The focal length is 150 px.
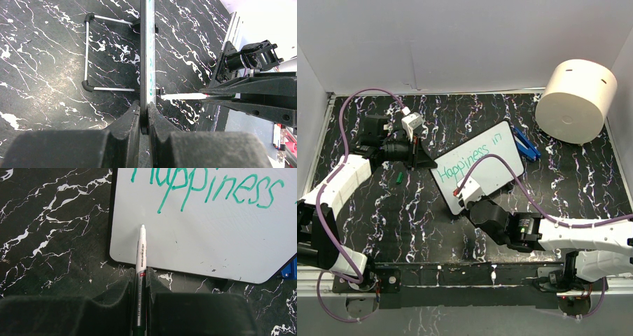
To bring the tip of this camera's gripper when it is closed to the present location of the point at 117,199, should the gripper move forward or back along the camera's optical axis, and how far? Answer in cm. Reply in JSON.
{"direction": "forward", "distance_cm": 3.4}

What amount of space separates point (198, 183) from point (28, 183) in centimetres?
28.7

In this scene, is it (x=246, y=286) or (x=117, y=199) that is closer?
(x=117, y=199)

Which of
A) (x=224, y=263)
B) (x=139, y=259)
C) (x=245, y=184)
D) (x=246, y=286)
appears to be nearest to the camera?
(x=139, y=259)

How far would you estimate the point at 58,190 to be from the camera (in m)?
0.273

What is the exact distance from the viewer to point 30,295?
9.00 inches

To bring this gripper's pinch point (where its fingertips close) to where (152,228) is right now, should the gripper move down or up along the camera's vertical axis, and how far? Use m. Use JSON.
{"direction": "up", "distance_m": 0.052}

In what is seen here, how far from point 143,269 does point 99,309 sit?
0.099m

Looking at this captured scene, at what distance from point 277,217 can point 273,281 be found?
0.206 meters

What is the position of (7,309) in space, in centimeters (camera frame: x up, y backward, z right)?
(-1.2, -3.2, -3.0)

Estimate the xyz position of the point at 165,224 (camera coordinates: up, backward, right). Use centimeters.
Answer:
(3.9, -20.6, 2.3)

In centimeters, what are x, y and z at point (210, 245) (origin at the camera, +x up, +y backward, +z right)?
(1.3, -22.7, 9.3)

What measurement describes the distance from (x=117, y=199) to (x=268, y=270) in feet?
0.900

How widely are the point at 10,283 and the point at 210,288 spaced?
1.111ft

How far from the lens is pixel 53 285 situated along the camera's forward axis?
0.781ft

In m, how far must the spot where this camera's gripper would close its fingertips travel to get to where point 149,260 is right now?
0.098

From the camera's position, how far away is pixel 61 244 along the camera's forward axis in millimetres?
254

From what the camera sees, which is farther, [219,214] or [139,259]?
[219,214]

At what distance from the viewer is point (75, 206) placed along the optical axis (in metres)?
0.273

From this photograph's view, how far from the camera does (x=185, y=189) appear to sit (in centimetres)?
17.8

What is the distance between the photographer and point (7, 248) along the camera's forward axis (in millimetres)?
235

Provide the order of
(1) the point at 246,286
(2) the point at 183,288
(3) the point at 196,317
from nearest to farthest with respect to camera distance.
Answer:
(3) the point at 196,317 → (2) the point at 183,288 → (1) the point at 246,286

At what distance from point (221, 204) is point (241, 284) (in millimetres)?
205

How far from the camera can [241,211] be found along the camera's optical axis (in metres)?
0.195

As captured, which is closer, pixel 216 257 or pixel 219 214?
pixel 219 214

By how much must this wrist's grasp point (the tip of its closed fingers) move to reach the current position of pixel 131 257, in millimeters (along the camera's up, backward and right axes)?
(11, -92, -19)

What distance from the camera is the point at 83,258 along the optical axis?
257mm
